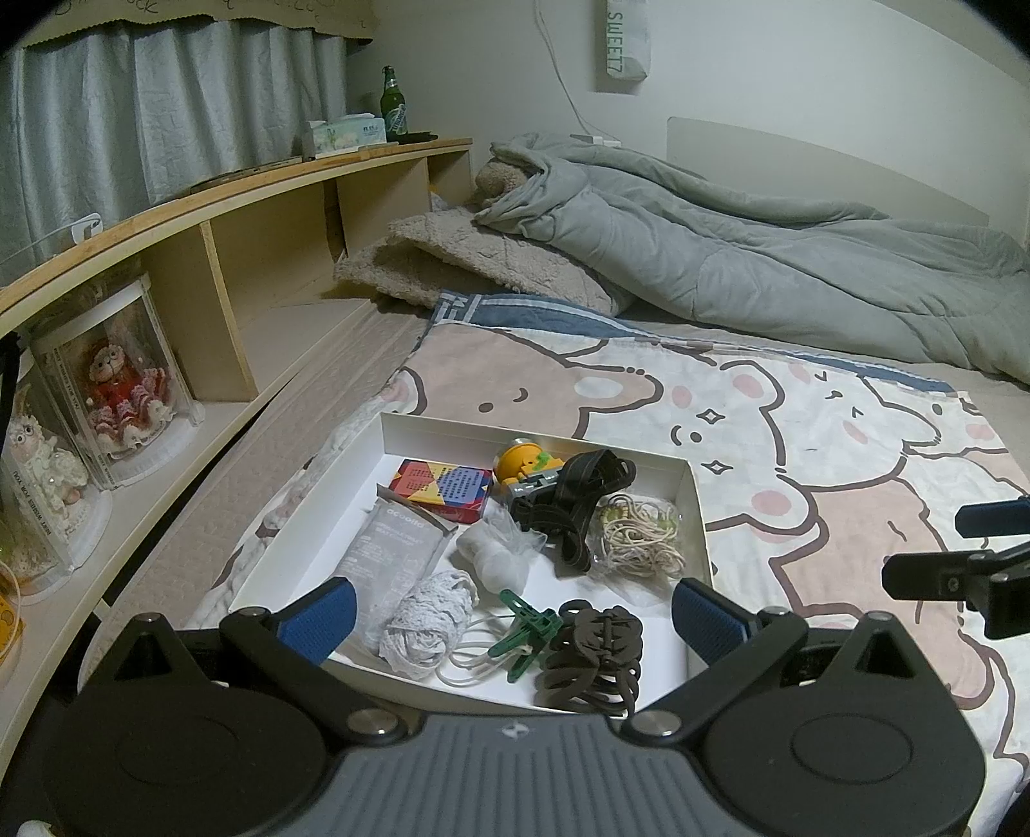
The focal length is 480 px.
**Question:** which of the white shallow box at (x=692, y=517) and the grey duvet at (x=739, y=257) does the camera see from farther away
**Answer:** The grey duvet is the farther one.

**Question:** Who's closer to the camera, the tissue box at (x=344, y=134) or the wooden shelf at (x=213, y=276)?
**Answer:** The wooden shelf.

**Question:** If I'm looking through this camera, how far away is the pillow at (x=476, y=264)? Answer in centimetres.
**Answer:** I'd estimate 74.7 cm.

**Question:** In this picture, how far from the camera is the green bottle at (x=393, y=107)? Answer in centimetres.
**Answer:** 102.2 cm or so.

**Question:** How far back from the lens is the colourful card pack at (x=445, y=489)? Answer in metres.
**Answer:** The depth is 0.432 m.

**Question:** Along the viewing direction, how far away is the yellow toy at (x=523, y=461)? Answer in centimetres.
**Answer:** The depth is 42.0 cm.

